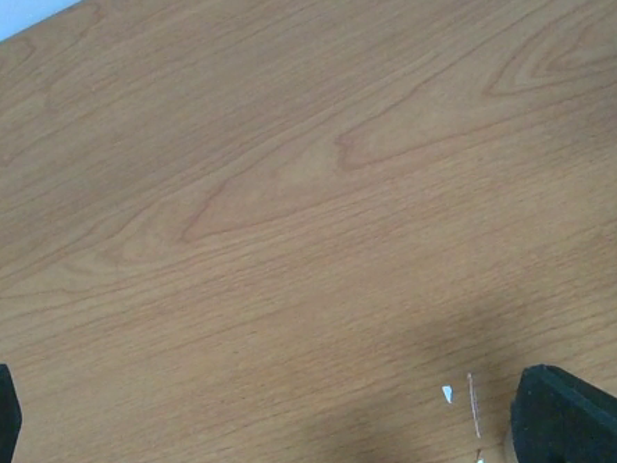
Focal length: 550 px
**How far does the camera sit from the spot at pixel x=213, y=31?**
35.7 centimetres

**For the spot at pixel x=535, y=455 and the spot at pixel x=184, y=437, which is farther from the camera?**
The spot at pixel x=184, y=437

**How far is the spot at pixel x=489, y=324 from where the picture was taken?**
28.4 centimetres

